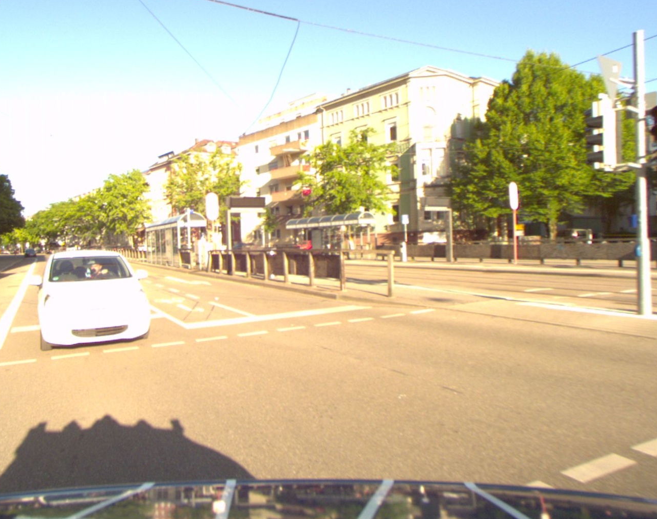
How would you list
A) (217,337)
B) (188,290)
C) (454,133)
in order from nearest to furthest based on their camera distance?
(217,337), (188,290), (454,133)

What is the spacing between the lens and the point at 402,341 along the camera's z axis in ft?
24.6

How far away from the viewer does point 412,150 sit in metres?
44.6

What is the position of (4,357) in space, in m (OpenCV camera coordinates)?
(-5.04, 1.54, 6.39)

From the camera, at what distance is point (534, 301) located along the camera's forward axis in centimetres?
1172

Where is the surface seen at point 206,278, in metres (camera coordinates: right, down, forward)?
(-5.26, 0.79, 19.08)

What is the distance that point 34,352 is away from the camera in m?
6.65

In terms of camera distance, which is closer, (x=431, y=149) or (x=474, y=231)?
(x=431, y=149)

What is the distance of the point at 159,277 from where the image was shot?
20.3m

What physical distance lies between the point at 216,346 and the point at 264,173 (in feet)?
175

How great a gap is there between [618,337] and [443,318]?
2626mm

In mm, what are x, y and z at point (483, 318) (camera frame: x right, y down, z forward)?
(2665, 1057, 9286)

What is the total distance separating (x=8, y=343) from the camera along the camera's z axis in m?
7.29

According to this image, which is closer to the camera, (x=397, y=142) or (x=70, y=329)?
(x=70, y=329)

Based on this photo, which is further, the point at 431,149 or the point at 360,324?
the point at 431,149

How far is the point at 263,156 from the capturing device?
5859cm

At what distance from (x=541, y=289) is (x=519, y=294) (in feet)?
4.53

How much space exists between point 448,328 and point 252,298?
237 inches

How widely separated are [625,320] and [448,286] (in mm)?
6894

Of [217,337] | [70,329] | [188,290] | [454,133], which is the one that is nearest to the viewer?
[70,329]

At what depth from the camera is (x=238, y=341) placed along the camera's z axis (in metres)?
7.58

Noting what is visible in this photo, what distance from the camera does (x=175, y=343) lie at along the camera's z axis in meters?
7.37

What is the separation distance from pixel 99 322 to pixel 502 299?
9.17m
